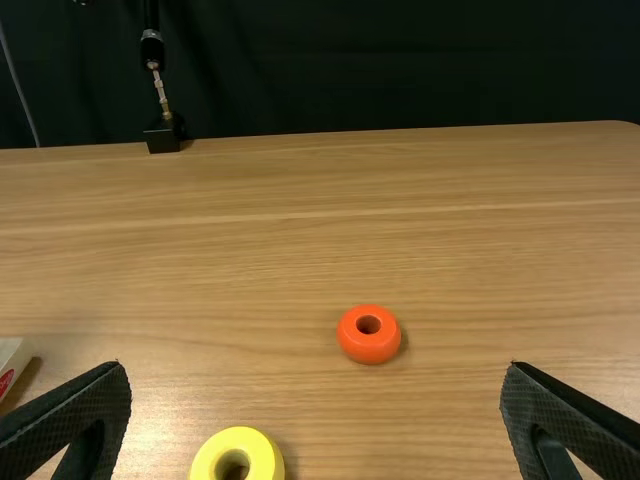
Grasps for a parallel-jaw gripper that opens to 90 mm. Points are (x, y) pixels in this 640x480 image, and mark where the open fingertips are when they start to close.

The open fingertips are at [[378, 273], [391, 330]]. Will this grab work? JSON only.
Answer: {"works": false, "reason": "finger_hits_object"}

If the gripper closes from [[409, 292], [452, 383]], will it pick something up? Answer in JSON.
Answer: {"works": false, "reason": "misses"}

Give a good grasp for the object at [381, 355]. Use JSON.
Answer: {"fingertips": [[323, 337], [414, 344]]}

